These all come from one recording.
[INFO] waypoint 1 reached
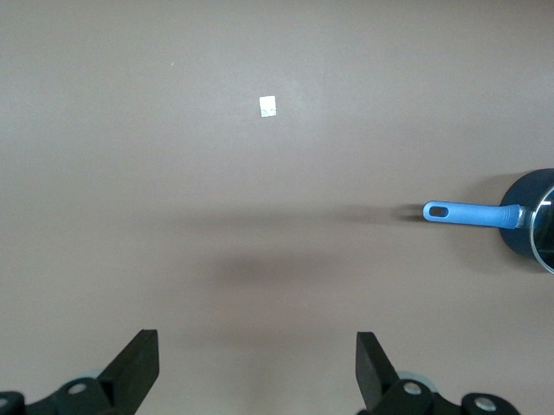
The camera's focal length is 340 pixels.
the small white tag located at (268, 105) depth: 21.4 inches
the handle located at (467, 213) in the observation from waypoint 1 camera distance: 19.5 inches
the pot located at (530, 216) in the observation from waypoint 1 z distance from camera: 19.5 inches
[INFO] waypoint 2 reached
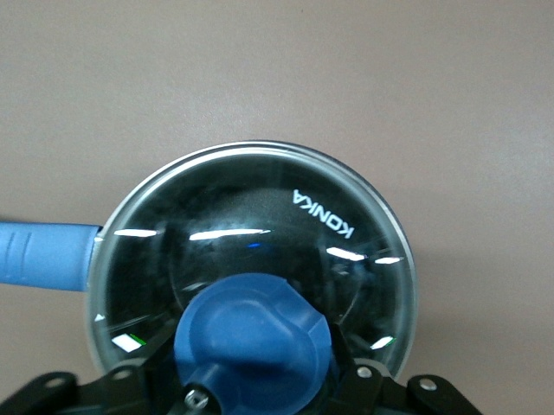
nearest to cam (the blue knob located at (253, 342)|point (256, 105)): The blue knob located at (253, 342)
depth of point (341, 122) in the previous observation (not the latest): 21.7 inches
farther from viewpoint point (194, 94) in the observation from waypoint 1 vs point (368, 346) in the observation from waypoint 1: Point (194, 94) in the observation from waypoint 1
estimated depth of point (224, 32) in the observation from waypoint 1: 20.5 inches
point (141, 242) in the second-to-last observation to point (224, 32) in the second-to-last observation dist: 14.9 inches
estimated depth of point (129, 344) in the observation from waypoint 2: 6.8 inches
